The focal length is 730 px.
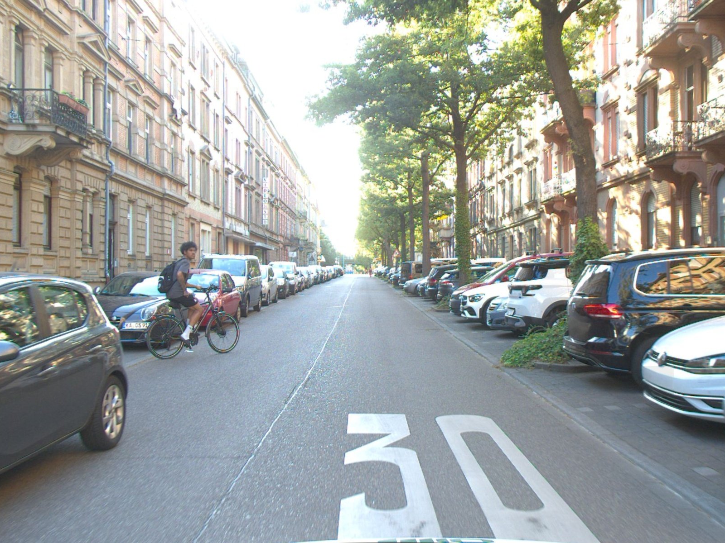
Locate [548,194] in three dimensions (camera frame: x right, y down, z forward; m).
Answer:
(9.64, -3.81, 37.51)

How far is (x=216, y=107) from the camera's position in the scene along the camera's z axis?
47.0 m

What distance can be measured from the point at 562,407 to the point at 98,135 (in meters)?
21.9

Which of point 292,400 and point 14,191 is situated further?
point 14,191

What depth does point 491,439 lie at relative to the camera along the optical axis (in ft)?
21.9

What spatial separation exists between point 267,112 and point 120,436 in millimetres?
69987

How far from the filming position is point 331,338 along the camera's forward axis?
16.1 meters

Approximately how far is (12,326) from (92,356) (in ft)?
2.84

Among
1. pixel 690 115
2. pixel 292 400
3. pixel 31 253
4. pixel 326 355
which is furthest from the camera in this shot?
pixel 690 115

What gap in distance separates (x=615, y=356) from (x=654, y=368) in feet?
5.20

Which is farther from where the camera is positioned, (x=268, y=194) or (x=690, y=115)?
(x=268, y=194)

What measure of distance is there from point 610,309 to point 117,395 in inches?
222

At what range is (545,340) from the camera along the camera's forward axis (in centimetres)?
1160

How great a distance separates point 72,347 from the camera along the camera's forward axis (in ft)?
18.8

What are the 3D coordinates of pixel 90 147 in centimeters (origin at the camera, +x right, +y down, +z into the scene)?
(-788, -343, 2162)

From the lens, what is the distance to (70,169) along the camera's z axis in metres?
23.7

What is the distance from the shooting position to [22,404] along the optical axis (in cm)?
486

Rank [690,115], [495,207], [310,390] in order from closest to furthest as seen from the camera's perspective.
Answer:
[310,390] < [690,115] < [495,207]

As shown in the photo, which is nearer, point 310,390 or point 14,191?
point 310,390

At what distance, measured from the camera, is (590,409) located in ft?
25.9

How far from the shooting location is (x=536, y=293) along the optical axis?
43.9 feet

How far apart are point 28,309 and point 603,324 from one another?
6.40 metres

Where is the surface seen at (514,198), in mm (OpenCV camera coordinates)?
(10624, -4828, 50566)
